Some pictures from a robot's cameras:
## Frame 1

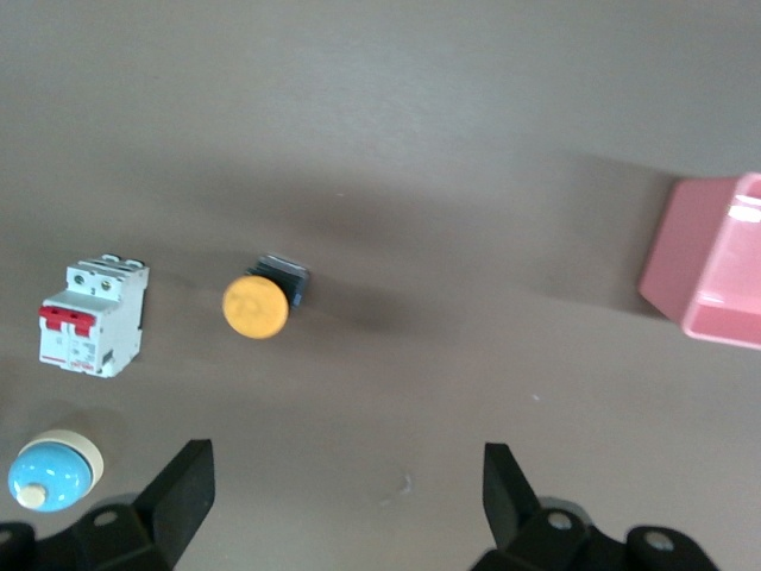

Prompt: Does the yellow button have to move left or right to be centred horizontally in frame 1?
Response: Right.

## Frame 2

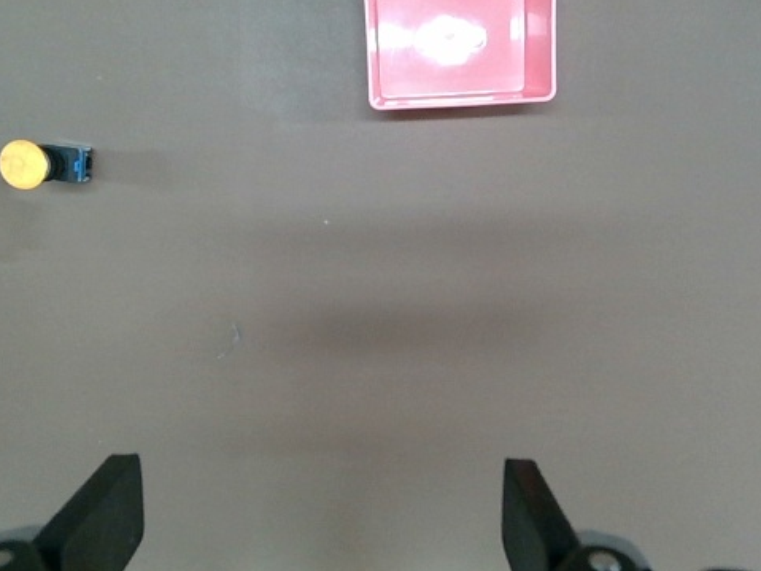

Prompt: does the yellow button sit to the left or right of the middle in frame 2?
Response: Left.

